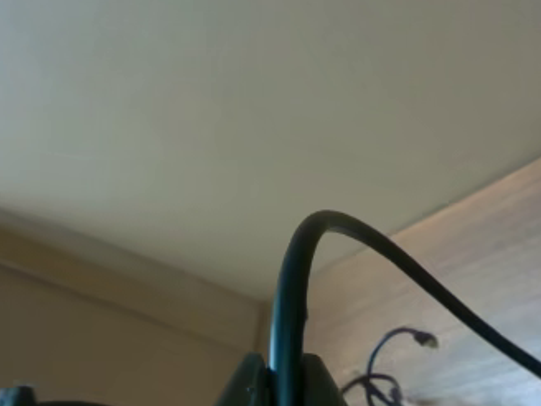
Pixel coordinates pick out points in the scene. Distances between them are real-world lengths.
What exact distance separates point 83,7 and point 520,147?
50.2 cm

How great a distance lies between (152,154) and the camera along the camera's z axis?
74.7cm

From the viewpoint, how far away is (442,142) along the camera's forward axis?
24.54 inches

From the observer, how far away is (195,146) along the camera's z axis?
71.4 cm

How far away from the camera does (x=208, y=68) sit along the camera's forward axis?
58.4cm

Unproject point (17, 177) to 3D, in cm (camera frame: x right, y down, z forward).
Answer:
(-40.7, -4.2, 86.9)

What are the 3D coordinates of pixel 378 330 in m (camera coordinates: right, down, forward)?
(0.152, 0.179, 0.754)

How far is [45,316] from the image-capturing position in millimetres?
961

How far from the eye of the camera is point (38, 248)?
0.994 meters

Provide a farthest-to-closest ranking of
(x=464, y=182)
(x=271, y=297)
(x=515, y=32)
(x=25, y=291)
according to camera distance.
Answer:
(x=271, y=297)
(x=25, y=291)
(x=464, y=182)
(x=515, y=32)

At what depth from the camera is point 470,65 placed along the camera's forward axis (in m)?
0.517

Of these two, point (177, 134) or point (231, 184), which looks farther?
point (231, 184)

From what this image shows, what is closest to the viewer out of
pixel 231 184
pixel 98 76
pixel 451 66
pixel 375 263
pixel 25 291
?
pixel 451 66

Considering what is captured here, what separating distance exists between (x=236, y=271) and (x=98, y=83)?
0.503 m

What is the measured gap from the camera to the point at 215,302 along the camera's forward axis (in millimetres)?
1094

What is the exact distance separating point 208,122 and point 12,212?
0.513m

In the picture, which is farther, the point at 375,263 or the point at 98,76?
the point at 375,263

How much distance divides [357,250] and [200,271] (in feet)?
1.104

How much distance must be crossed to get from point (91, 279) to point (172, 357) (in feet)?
0.688

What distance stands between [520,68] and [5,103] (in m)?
0.623

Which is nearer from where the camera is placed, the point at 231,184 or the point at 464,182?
the point at 464,182

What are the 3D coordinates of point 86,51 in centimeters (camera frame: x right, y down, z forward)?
(-20.5, -16.9, 59.5)

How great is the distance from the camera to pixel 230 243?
938 mm
